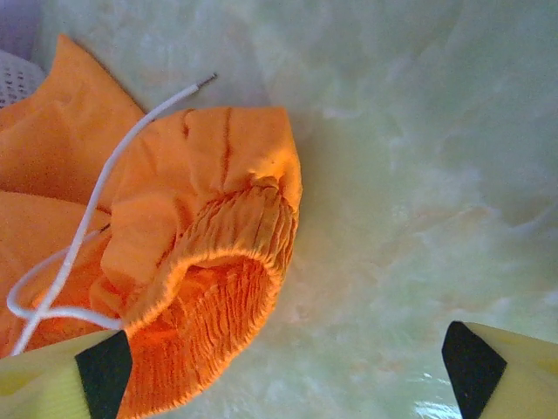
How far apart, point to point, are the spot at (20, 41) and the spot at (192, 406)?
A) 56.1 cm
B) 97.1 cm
A
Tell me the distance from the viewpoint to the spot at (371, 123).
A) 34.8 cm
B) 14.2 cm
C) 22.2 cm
B
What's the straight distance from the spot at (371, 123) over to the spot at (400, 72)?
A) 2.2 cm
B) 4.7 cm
A
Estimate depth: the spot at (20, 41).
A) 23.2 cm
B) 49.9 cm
B
